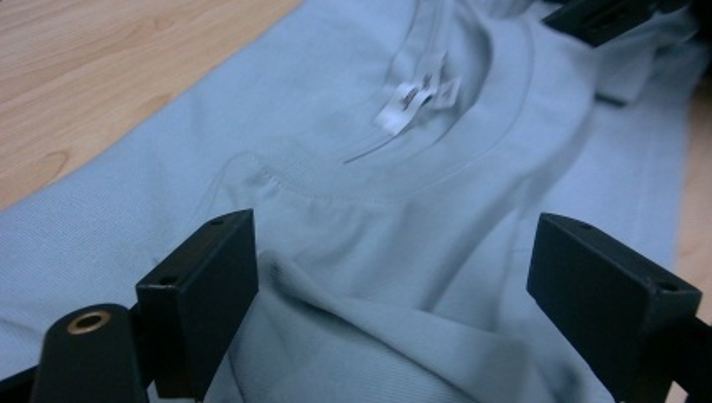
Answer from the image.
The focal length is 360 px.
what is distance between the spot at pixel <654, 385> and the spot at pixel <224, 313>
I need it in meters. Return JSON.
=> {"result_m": 0.083}
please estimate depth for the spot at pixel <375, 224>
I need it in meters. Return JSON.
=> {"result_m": 0.113}
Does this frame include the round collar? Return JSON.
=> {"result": true}
